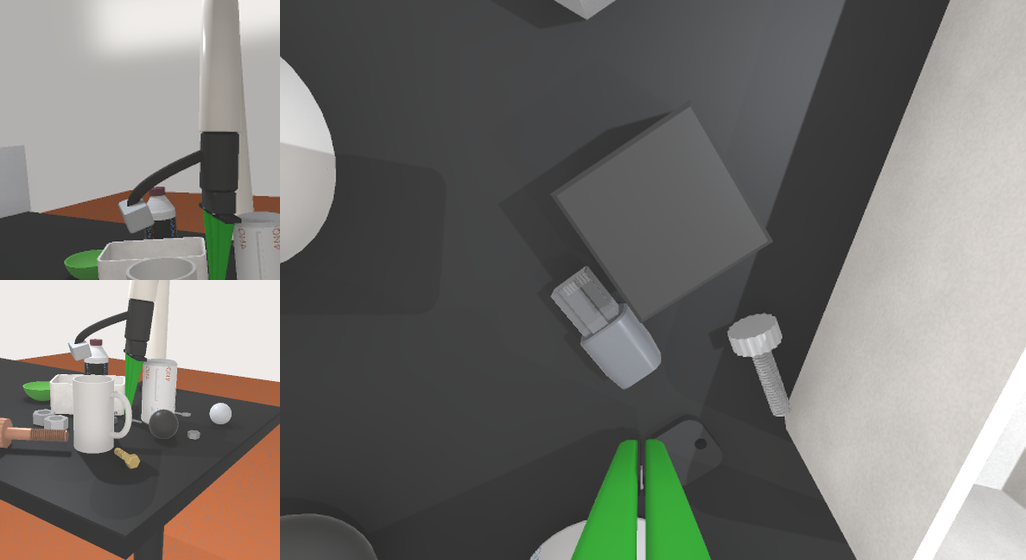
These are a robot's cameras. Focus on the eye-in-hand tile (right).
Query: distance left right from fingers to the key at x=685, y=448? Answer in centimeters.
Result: Right 1.4 centimeters
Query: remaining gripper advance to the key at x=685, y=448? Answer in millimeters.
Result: ~7 millimeters
